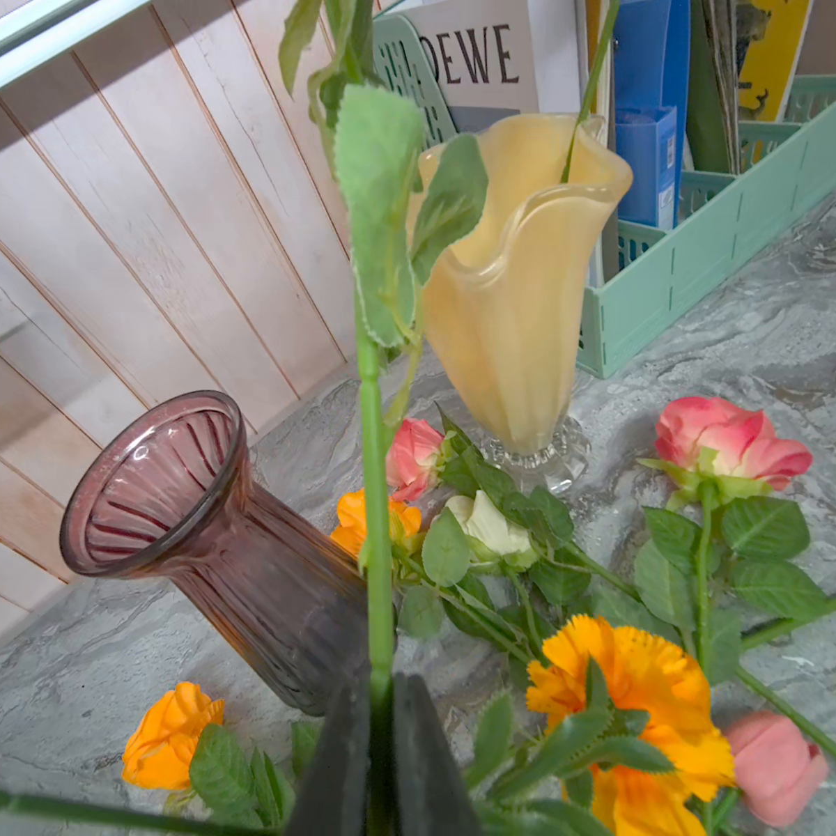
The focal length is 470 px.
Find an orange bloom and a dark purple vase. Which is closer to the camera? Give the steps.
Orange bloom: at (162, 747), depth ~ 30.5 cm
Dark purple vase: at (208, 506), depth ~ 18.7 cm
Depths: 18.7 < 30.5
Closer to the camera: dark purple vase
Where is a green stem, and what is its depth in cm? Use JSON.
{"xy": [752, 683], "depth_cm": 25.0}
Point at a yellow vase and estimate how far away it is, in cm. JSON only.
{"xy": [511, 276], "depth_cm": 20.9}
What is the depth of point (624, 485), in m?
0.354
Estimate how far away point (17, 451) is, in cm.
46.8
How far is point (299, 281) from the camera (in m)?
0.548
